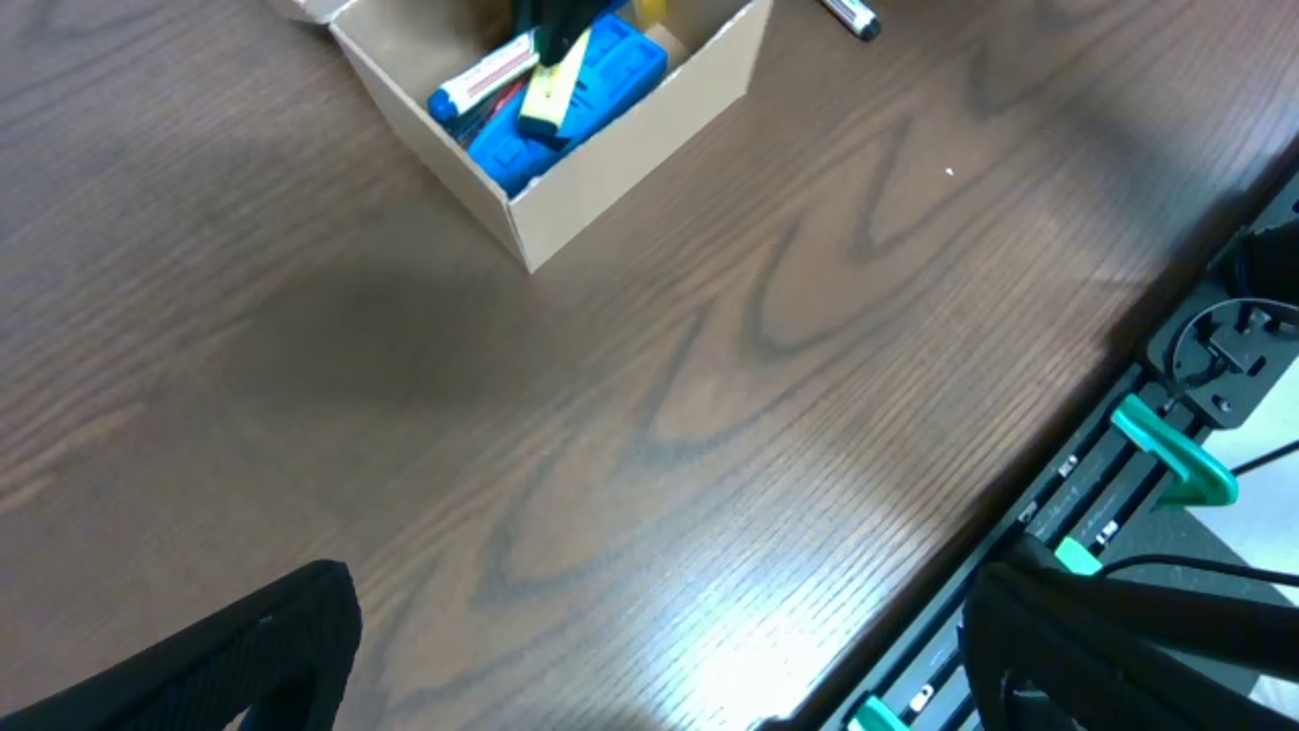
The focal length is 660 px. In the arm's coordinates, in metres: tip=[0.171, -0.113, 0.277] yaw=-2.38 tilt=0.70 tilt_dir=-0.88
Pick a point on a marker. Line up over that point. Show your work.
Marker: at (516, 57)
Where the gripper would land: (624, 547)
Error right in the picture ~ -0.059 m
Error up in the picture ~ 0.238 m
Picture right, in the arm's axes = (cos(yaw), sin(yaw)) = (cos(-2.38), sin(-2.38)) = (-0.724, -0.690)
Picture up, in the arm's axes = (-sin(yaw), cos(yaw)) = (0.690, -0.724)
Move = error right * picture right + error up * picture up = -0.059 * (-0.724, -0.690) + 0.238 * (0.690, -0.724) = (0.207, -0.132) m
Goal = tip + move = (0.171, -0.113) + (0.207, -0.132) = (0.378, -0.245) m
Length of the move = sqrt(0.207**2 + (-0.132)**2) = 0.246 m
Already lined up (within 0.02 m)? 0.246 >= 0.02, so no
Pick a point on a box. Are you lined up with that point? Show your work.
Box: at (413, 41)
Where the gripper would land: (624, 547)
Error right in the picture ~ -0.126 m
Error up in the picture ~ 0.281 m
Picture right, in the arm's axes = (cos(yaw), sin(yaw)) = (cos(-2.38), sin(-2.38)) = (-0.724, -0.690)
Picture up, in the arm's axes = (-sin(yaw), cos(yaw)) = (0.690, -0.724)
Move = error right * picture right + error up * picture up = -0.126 * (-0.724, -0.690) + 0.281 * (0.690, -0.724) = (0.285, -0.117) m
Goal = tip + move = (0.171, -0.113) + (0.285, -0.117) = (0.456, -0.230) m
Length of the move = sqrt(0.285**2 + (-0.117)**2) = 0.308 m
Lined up (within 0.02 m)? 0.308 >= 0.02, so no
